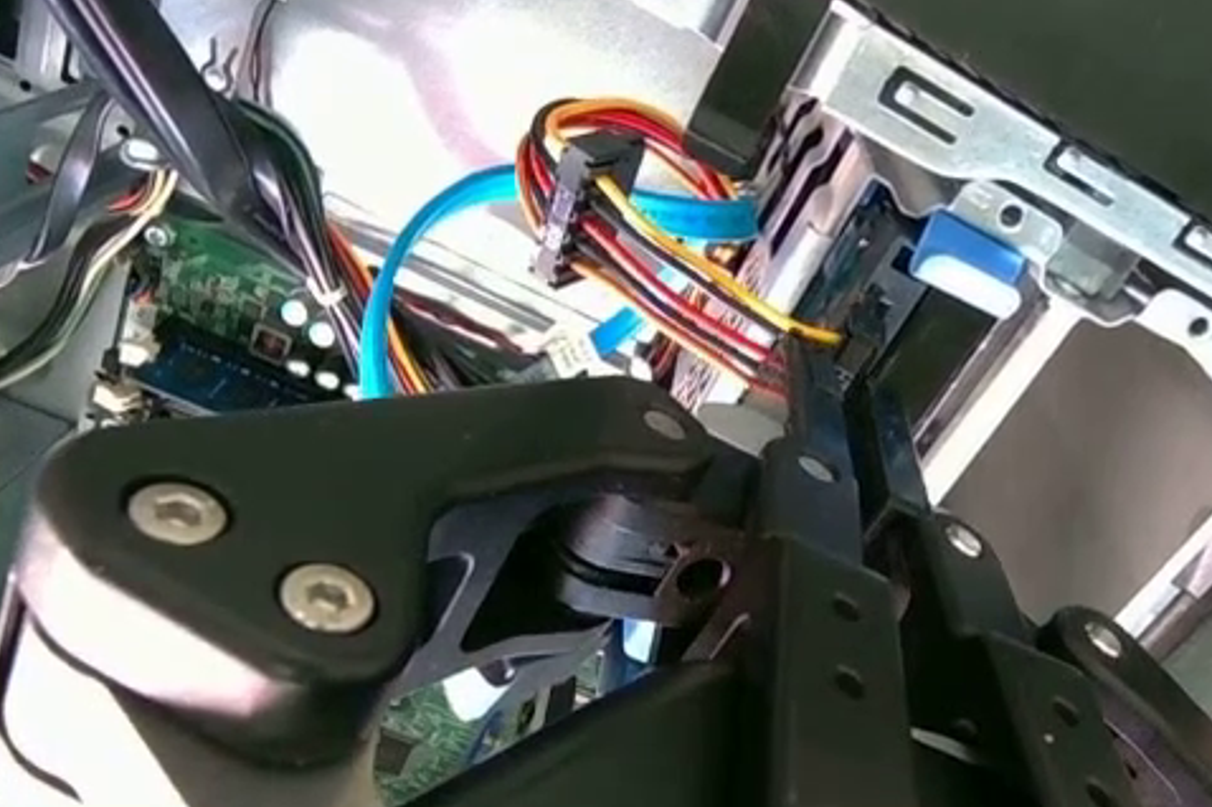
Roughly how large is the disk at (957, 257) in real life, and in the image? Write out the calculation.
True span ≈ 1.7 cm
Edges: (918, 238), (1020, 289)
Span in the image = sqrt((1020 - 918)^2 + (289 - 238)^2) = 114 px
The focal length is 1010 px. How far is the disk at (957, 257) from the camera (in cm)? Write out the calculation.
Distance from the camera = focal length * true span / span in the image = 1010 * 1.7 / 114 = 15.1 cm
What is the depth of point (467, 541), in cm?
9.2
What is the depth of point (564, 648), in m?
0.12
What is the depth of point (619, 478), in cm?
10.7
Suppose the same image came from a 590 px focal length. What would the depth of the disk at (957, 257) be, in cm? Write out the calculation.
Distance from the camera = focal length * true span / span in the image = 590 * 1.7 / 114 = 8.8 cm
